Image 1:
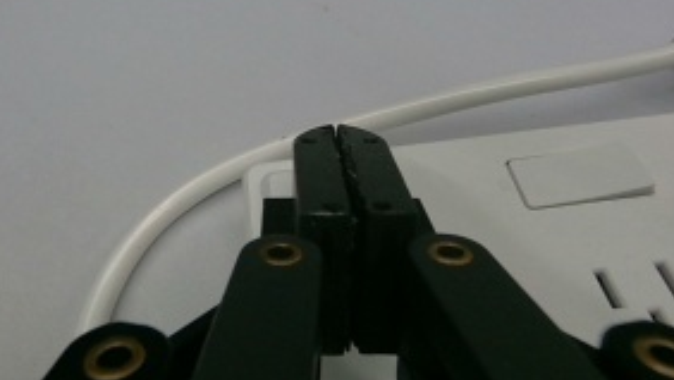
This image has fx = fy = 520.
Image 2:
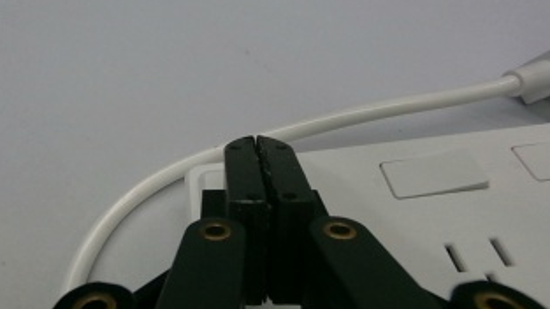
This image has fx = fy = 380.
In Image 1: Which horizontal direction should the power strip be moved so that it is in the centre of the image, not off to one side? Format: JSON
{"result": "left"}
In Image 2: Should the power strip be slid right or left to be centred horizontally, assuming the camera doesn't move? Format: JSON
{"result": "left"}
